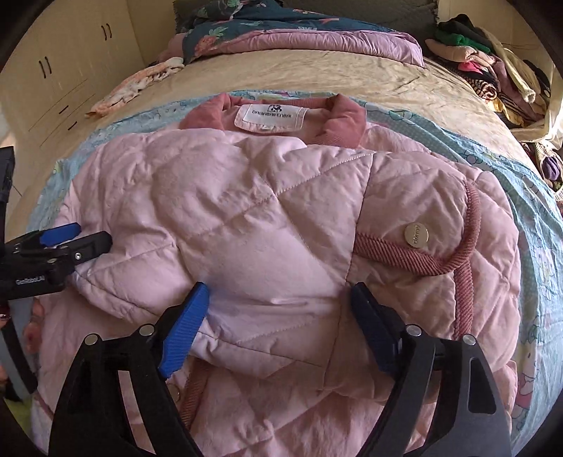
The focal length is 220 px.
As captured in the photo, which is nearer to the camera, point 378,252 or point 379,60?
point 378,252

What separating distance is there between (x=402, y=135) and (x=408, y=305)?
0.691 ft

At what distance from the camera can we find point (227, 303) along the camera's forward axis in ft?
0.311

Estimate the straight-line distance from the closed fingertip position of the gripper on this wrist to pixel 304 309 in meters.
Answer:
0.040

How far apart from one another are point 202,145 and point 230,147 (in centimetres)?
2.3

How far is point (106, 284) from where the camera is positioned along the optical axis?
91mm

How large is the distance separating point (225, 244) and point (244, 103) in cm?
26.2

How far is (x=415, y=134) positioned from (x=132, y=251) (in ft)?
1.149

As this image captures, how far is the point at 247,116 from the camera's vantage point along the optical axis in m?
0.249

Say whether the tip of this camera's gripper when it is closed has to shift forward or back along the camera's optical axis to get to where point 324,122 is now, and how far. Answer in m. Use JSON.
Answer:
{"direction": "forward", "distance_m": 0.094}

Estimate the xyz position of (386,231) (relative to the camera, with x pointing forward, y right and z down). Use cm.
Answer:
(10.2, 5.5, 0.0)

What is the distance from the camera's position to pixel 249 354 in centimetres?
8.4

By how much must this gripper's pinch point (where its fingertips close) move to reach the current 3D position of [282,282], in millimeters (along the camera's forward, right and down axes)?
(-34, 0, -13)

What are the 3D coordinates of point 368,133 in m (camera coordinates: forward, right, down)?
(0.209, 0.099, -0.109)

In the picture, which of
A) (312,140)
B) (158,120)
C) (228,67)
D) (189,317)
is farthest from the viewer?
(228,67)

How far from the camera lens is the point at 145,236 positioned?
108 millimetres

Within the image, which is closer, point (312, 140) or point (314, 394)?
point (314, 394)

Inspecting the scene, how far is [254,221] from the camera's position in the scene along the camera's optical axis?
0.107m

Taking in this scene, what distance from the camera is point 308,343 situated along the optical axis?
0.085m

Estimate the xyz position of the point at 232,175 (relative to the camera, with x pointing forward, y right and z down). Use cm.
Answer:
(11.9, -2.7, -3.2)

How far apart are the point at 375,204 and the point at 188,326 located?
0.359 ft

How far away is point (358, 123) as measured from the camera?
0.207 metres

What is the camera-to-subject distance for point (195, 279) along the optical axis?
0.340 ft

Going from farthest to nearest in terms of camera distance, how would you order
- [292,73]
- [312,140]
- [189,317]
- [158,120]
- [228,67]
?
[228,67] > [292,73] > [158,120] > [312,140] > [189,317]

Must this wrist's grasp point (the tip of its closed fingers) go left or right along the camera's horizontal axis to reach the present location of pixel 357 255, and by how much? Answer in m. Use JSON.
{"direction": "right", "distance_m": 0.038}

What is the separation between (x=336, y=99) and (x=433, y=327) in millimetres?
276

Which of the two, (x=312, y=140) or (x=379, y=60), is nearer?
(x=312, y=140)
